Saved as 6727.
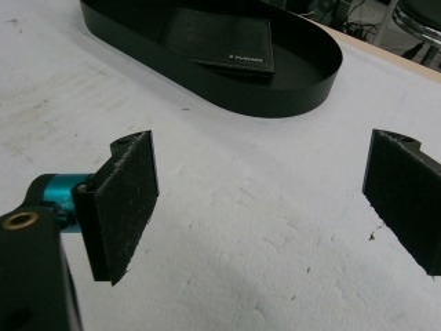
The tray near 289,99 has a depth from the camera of 24 cm.
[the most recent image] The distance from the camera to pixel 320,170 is 22 cm.
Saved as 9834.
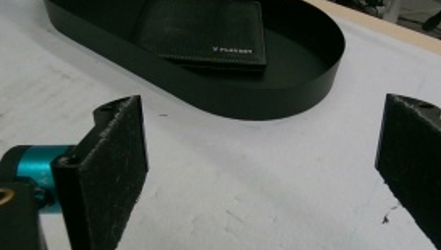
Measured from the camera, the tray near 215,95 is 24 cm away.
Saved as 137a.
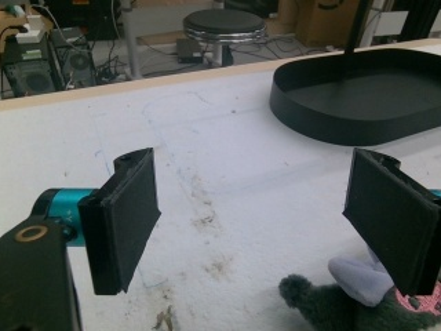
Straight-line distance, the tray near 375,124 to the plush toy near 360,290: 19 cm.
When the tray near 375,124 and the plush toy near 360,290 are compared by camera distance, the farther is the tray.
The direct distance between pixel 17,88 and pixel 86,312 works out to 136 cm.
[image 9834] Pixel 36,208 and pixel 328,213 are 17 cm apart.
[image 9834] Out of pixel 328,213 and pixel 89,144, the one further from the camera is pixel 328,213.
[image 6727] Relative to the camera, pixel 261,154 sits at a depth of 22 cm.
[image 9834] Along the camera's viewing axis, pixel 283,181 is 22 cm out.
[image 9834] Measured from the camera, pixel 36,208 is 7 cm away.
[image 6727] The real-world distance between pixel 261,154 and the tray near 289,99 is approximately 5 cm.
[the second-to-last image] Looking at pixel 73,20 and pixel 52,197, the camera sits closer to pixel 52,197.
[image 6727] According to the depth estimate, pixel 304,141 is 24 cm from the camera.
